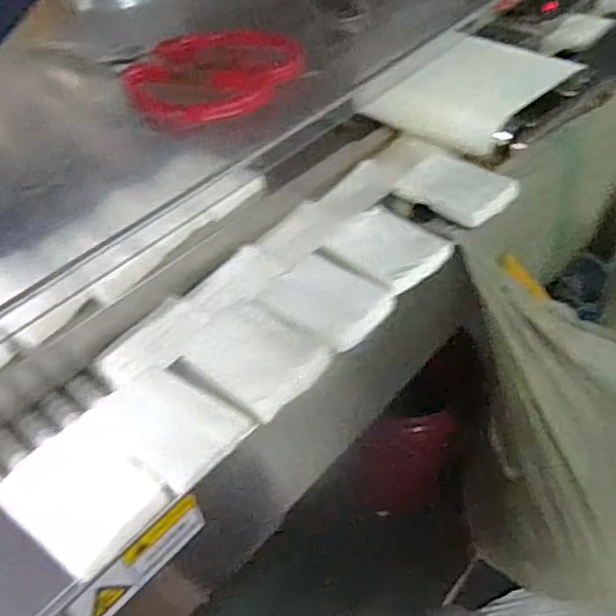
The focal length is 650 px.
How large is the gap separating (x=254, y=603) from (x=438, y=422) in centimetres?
49.3

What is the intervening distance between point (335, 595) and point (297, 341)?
909mm

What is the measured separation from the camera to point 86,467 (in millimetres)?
443

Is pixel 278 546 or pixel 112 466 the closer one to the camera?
pixel 112 466

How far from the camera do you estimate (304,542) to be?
126.7 centimetres

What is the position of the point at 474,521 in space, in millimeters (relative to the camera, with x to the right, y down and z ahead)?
(309, 397, 1202)

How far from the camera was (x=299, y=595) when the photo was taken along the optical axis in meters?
1.25

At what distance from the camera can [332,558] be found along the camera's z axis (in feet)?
4.14

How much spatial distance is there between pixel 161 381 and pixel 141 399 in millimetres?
24

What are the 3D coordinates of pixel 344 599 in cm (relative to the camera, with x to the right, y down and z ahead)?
(7.0, 56.0, 124.2)

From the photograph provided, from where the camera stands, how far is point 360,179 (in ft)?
2.48

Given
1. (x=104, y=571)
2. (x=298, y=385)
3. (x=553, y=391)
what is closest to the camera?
(x=104, y=571)

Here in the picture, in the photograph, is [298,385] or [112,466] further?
[298,385]

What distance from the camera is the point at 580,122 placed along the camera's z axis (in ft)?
2.60

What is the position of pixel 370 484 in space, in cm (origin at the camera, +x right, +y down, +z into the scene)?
(12.2, 34.6, 126.8)

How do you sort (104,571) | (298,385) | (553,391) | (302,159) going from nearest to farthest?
(104,571) < (298,385) < (553,391) < (302,159)

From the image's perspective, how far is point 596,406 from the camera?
0.74m

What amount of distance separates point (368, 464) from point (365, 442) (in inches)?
1.73

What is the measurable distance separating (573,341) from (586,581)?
1.493 ft

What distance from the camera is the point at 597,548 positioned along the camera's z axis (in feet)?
2.88

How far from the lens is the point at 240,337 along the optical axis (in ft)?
1.72

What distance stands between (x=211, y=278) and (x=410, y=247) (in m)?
0.20

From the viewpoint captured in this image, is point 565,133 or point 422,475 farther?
point 422,475
